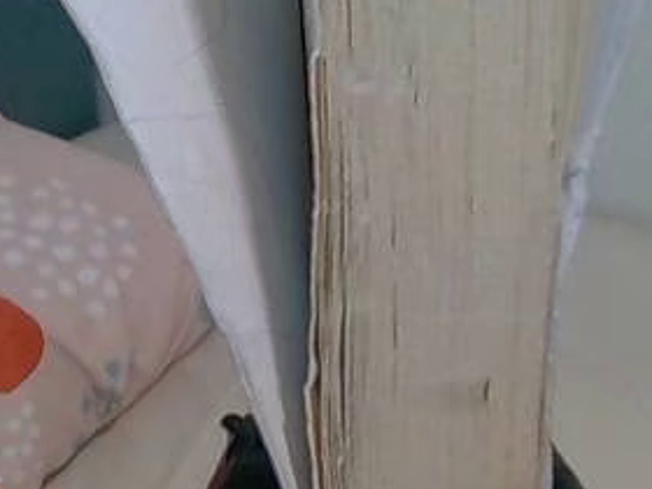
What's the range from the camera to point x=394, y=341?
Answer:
It's roughly 2.6 inches from the lens.
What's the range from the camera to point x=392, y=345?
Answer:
It's roughly 2.6 inches from the lens.
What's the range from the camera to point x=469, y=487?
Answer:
It's roughly 2.5 inches from the lens.
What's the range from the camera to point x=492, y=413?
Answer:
It's roughly 2.6 inches from the lens.
